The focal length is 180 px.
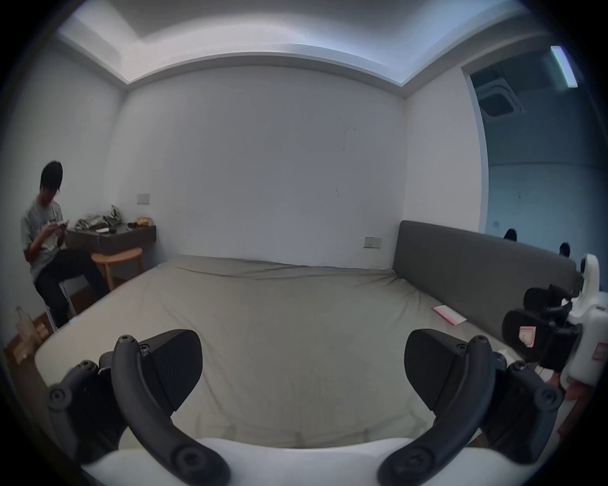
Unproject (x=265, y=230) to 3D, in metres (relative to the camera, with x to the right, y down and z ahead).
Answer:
(-0.314, -0.111, 1.424)

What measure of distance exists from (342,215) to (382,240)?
0.458 m

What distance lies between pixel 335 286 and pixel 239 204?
96.3 centimetres

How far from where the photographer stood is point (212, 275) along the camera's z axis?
108.9 cm

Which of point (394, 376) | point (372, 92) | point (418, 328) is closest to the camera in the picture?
point (394, 376)

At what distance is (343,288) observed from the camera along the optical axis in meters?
1.141

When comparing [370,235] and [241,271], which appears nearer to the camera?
[241,271]

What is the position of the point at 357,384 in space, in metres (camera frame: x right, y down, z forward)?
(0.160, 0.426, 0.421)

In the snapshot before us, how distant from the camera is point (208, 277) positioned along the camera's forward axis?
104.2 cm

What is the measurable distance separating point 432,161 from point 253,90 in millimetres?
1630

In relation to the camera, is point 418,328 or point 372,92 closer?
point 418,328

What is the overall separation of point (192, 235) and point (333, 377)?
57.88 inches

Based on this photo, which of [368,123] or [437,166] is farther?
[368,123]

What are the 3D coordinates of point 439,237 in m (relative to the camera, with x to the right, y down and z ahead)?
(0.938, -0.043, 1.026)

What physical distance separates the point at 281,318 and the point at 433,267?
42.28 inches

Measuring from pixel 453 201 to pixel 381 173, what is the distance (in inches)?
27.07

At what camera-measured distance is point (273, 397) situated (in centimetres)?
36.2

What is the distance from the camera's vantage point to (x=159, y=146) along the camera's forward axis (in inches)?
45.15

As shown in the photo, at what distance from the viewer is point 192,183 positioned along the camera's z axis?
1.273 metres

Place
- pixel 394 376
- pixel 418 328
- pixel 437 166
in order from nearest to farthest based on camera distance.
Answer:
pixel 394 376, pixel 418 328, pixel 437 166

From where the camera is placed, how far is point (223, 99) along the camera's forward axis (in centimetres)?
114.7

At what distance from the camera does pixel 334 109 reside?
4.190 ft

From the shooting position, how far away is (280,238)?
1.452m
